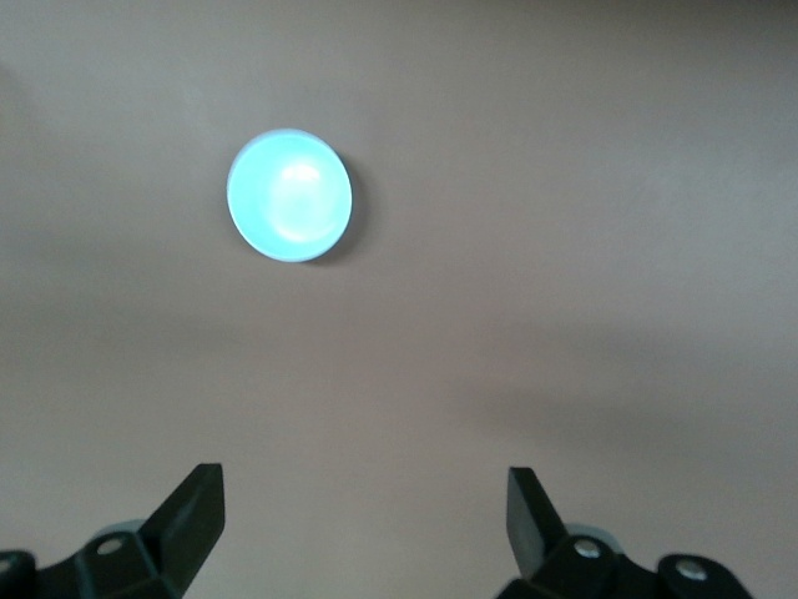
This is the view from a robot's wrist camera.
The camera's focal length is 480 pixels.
**For a two-finger grasp, how wide is the blue bowl (inches)?**
About 4.7 inches across.

**Guess how far the blue bowl is from the lens. Report lengths in inches.**
Looks like 19.3 inches.

